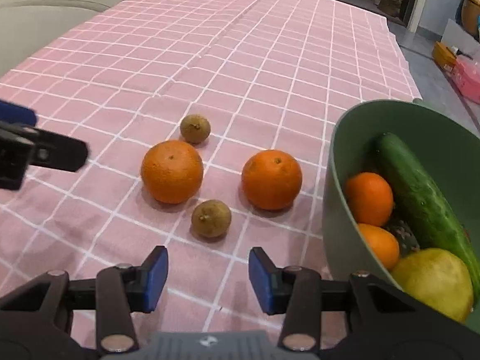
Before I do anything, I need to know how wide the orange at (171, 169) is. Give it in centimetres. Roughly is fine. Around 5cm, I'd say.
How long would a straight line from the cucumber at (426, 210) to the orange at (171, 169) be (centimetres)? Roughly is fine. approx 20cm
Tell me how far into the scene the orange at (171, 169) sits, measured from the camera. Give it in centimetres. Roughly is fine. The orange at (171, 169) sits about 22cm away.
What's the range from the camera to the cucumber (centimetres)? Roughly is fine. Somewhere near 19cm.
